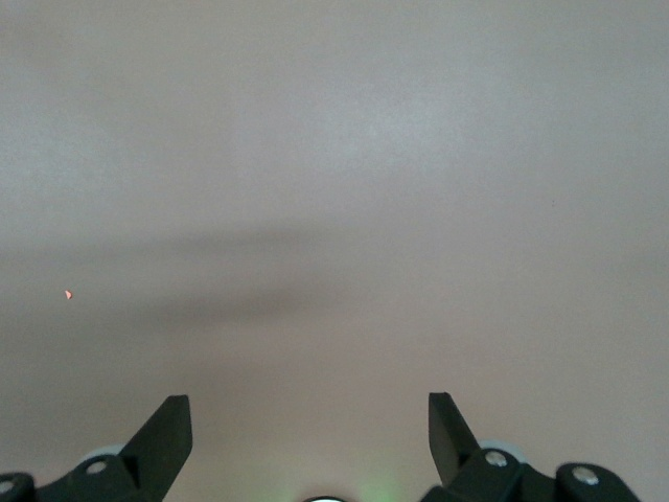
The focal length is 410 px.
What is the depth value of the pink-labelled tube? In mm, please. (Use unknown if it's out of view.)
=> unknown
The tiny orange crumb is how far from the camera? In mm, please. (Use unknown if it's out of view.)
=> Roughly 625 millimeters
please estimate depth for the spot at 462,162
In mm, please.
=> Roughly 593 millimeters
